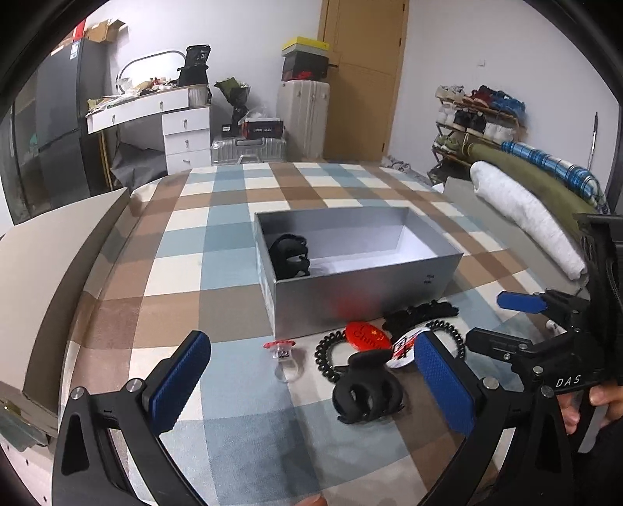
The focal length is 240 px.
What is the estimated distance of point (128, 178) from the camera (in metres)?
1.281

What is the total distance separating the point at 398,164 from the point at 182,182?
201.5cm

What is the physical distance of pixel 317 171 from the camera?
53.7 cm

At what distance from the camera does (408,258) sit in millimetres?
275

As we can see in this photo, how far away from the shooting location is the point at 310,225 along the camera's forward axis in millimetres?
238

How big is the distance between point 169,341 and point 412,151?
236.5cm

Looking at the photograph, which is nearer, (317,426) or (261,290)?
(317,426)

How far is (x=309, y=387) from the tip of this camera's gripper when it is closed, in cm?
5.8

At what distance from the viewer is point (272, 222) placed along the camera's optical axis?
0.738ft

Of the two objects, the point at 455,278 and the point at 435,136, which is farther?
the point at 435,136

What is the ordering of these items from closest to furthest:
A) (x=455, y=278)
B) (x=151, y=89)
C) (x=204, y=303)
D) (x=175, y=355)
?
(x=175, y=355), (x=204, y=303), (x=455, y=278), (x=151, y=89)

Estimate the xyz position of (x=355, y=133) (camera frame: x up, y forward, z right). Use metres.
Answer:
(1.309, 2.078, 0.433)

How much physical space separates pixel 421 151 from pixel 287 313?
222.5 centimetres

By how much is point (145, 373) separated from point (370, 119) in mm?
2541

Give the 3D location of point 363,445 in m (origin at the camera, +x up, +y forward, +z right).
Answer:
(-0.118, 0.123, 0.034)

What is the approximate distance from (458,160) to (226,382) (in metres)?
1.778

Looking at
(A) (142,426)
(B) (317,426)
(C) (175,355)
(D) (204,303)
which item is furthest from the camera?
(D) (204,303)

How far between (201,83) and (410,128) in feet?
6.038

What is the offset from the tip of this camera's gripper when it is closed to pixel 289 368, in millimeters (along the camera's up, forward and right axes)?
(-41, 36, -16)

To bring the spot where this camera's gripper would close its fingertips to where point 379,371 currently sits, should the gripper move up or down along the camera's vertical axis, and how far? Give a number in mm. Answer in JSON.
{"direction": "down", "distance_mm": 33}

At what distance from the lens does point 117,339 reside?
15.4 centimetres

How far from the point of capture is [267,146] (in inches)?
51.53

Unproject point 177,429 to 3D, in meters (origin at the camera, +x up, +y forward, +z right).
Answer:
(-0.109, 0.114, -0.089)

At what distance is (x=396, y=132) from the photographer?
208.2 cm

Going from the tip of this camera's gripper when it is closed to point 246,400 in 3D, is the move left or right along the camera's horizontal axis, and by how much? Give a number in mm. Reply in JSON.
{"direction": "left", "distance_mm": 44}

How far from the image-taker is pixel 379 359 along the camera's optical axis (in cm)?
13.9

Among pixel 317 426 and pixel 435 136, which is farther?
pixel 435 136
